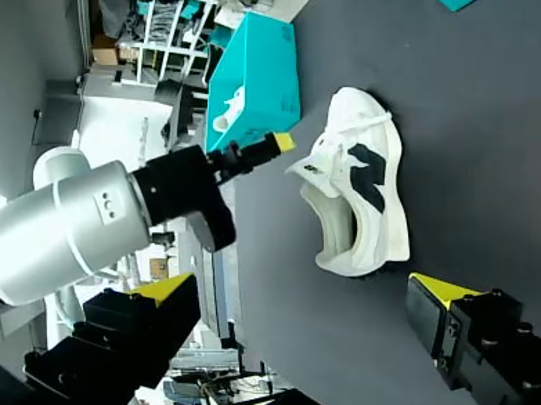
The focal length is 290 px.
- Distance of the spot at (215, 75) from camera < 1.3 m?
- Yes
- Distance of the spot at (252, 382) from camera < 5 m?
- Yes
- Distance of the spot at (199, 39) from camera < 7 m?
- Yes
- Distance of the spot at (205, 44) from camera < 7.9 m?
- Yes
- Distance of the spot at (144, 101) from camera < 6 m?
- Yes
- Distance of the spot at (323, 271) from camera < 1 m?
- Yes
